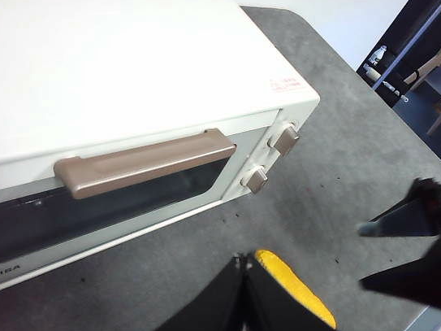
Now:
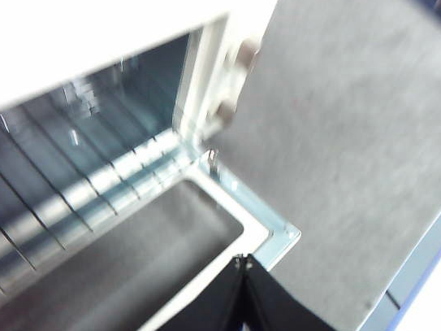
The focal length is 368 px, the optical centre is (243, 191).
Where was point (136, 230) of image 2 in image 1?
[163, 267]
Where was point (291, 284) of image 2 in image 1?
out of view
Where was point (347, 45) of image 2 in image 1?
[356, 152]
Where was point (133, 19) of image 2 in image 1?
[225, 100]
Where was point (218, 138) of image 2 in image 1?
[242, 204]
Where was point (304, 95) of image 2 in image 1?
[317, 184]
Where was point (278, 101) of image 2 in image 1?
[295, 184]
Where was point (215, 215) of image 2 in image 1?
hidden
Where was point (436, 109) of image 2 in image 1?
hidden
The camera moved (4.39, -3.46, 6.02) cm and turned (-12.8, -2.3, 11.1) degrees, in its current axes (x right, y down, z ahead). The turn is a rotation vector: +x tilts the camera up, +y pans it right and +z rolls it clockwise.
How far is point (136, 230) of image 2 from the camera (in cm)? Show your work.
In image 1: (163, 267)
Lens distortion: small
Without the rotation = (163, 267) rotated by (12.8, 2.3, -11.1) degrees = (188, 196)
Parallax in x = 188 - 136 = 52 px
Pixels from centre = 188 - 243 = -55 px
Depth = (focal length · move right - pixels from centre · move ahead) / parallax = (368 · 4.39 - (-55) · 6.02) / 52 = (1615.52 - (-331.1)) / 52 = 1946.62 / 52 = 37.4 cm
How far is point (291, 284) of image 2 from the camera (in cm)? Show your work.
In image 1: out of view, so can't triangulate
Depth by eye ≈ 39.9 cm
